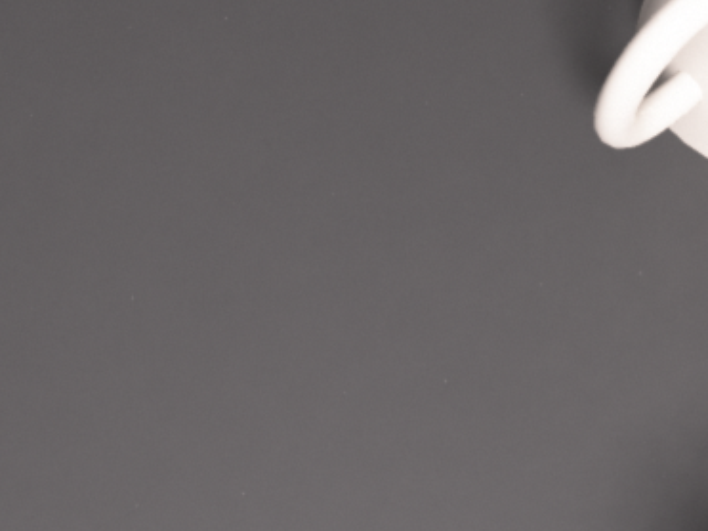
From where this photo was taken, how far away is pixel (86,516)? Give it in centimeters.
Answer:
43.1
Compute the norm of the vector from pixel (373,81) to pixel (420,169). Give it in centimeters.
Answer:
2.9
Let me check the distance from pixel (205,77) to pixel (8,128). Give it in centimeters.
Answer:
5.6
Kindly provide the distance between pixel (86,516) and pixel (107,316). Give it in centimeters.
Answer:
5.4
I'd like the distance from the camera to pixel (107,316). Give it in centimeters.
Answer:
44.9
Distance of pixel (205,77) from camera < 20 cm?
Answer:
No
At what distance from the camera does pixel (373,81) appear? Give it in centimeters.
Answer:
47.3
